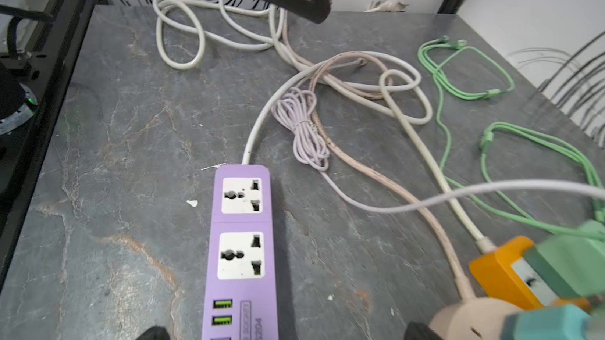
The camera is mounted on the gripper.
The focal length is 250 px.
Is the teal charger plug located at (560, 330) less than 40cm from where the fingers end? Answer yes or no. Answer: Yes
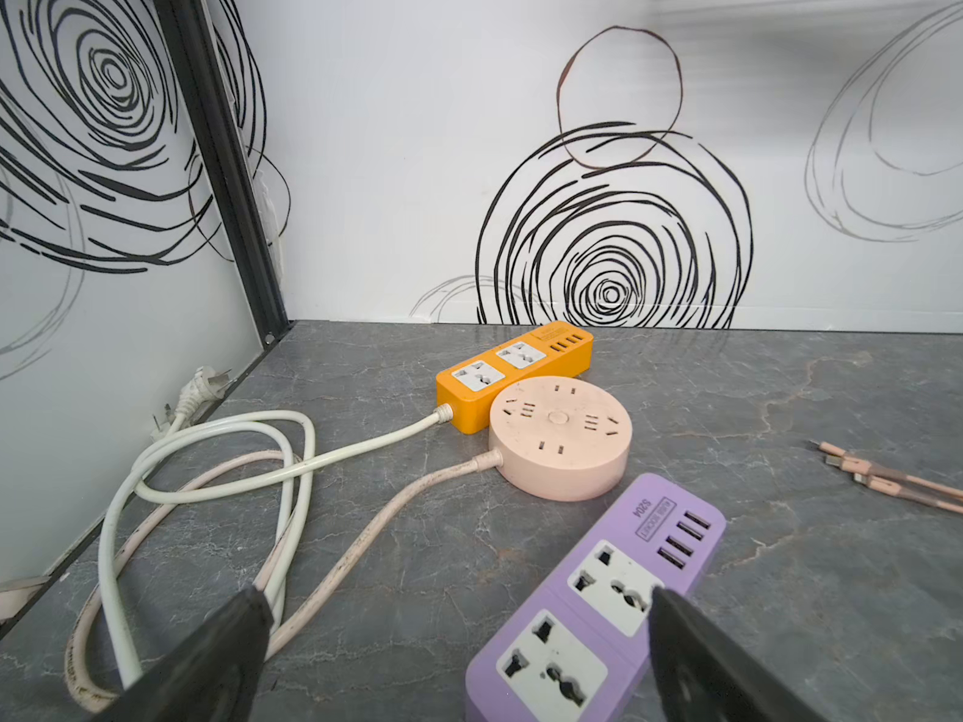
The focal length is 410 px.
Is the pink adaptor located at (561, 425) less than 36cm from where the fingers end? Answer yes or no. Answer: Yes
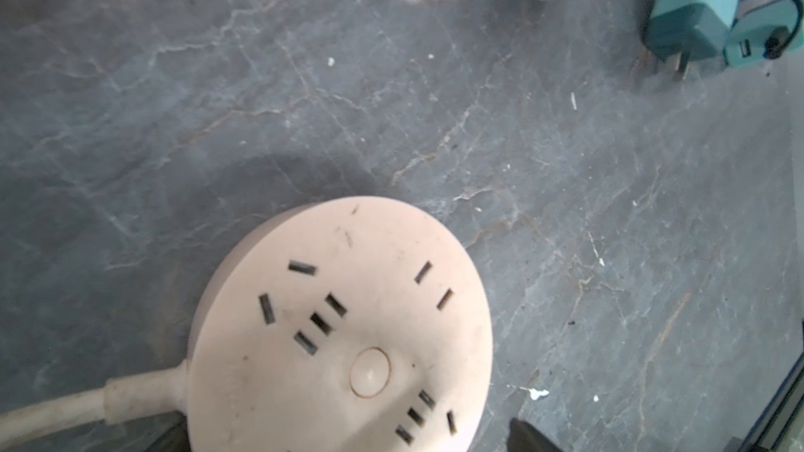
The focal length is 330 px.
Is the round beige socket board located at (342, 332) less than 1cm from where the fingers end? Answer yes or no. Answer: No
